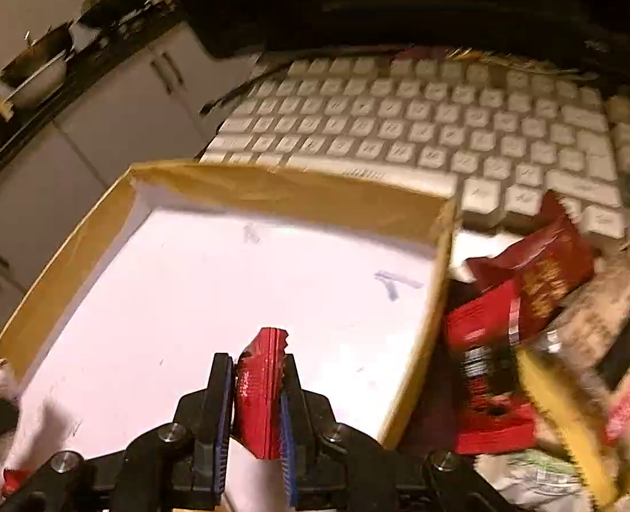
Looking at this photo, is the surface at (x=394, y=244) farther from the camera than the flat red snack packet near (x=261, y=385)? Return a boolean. True
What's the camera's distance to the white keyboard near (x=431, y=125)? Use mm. 198 millimeters
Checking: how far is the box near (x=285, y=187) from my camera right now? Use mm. 194 millimeters
